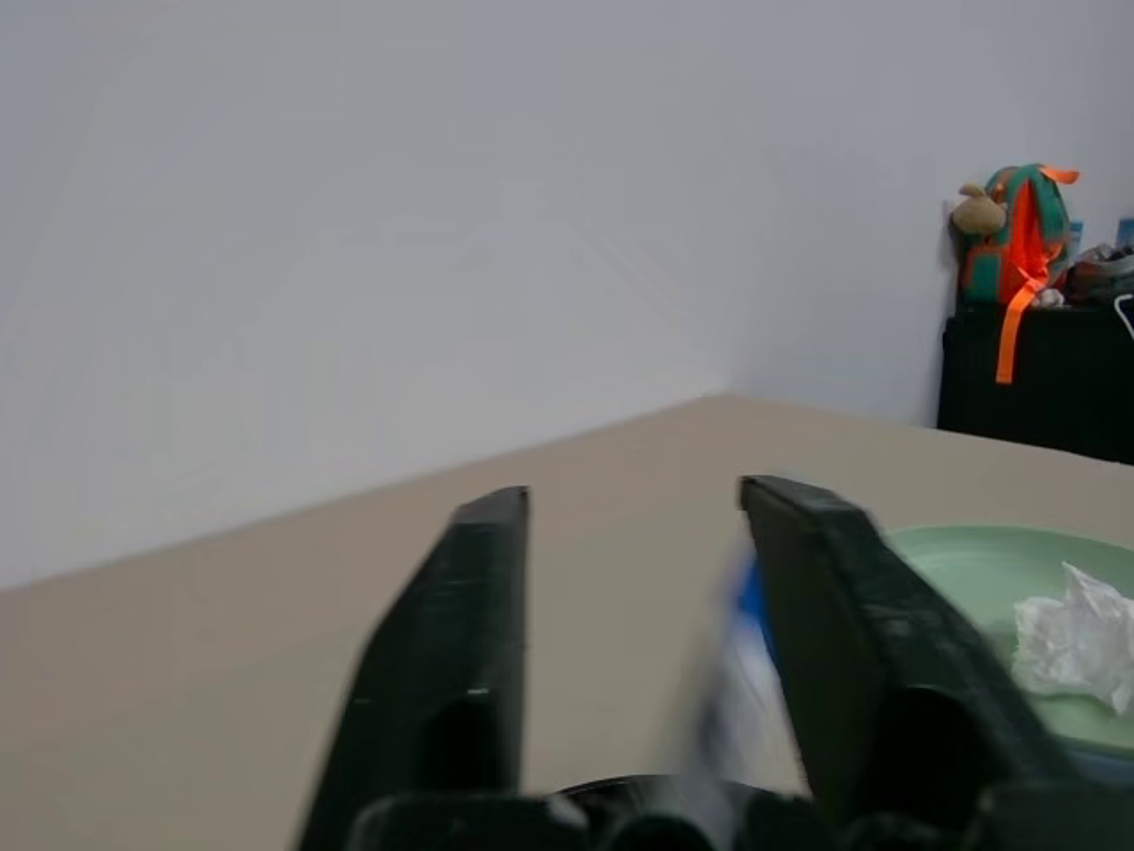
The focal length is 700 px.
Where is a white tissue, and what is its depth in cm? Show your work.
Location: (1076, 639)
Opposite edges: (1073, 692), (1077, 570)
Apparent size = sqrt((1077 - 1073)^2 + (692 - 570)^2) = 122 px
True size: about 5.5 cm
Depth = focal length * true size / apparent size = 700 * 5.5 / 122 = 31.6 cm
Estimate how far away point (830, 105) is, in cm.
85.0
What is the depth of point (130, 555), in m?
0.52
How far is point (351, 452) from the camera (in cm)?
61.5
